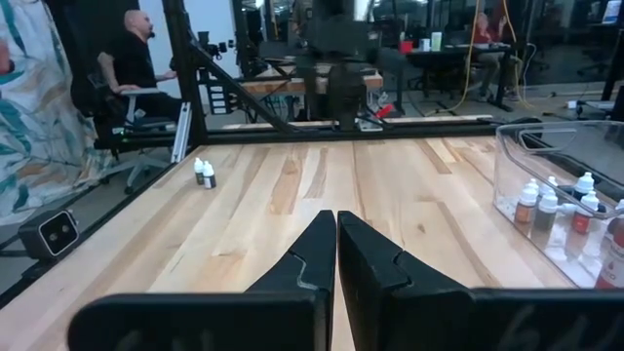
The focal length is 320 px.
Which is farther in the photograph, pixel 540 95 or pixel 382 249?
pixel 540 95

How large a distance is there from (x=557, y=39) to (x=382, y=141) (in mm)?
3914

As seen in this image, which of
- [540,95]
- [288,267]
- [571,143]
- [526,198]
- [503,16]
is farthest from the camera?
[540,95]

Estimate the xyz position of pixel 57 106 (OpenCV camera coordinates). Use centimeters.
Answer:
(-145.3, -39.6, 182.2)

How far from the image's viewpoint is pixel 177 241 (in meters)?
0.415

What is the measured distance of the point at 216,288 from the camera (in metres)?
0.334

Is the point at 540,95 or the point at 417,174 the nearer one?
the point at 417,174

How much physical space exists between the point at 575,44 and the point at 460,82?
1.297 meters

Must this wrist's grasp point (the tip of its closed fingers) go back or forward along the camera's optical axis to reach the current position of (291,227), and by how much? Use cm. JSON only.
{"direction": "forward", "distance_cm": 32.2}

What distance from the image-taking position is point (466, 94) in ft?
11.535

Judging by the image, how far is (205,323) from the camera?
0.036m

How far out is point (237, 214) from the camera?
474mm

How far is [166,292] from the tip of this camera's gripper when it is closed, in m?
0.293

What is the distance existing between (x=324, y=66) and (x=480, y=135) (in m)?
0.492

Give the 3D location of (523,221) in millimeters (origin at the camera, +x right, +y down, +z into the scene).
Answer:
(262, 57, 395)

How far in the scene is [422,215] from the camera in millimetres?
437

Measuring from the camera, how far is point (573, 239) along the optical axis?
0.345 meters

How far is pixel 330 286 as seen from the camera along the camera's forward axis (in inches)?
2.50

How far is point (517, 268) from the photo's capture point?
33.2 centimetres

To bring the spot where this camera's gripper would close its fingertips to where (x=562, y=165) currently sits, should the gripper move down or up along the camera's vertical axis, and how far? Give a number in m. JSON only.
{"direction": "up", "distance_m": 0.037}

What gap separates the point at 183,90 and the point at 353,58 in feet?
1.586

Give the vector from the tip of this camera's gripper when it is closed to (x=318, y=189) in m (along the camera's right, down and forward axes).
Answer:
(0.002, 0.004, 0.421)

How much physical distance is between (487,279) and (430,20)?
349.7 centimetres

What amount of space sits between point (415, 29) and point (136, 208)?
3412 mm

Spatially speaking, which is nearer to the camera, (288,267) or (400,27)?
(288,267)

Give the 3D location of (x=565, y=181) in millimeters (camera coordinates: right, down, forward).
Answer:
(395, 9, 493)

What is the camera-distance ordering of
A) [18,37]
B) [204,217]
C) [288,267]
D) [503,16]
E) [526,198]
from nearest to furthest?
[288,267], [526,198], [204,217], [18,37], [503,16]
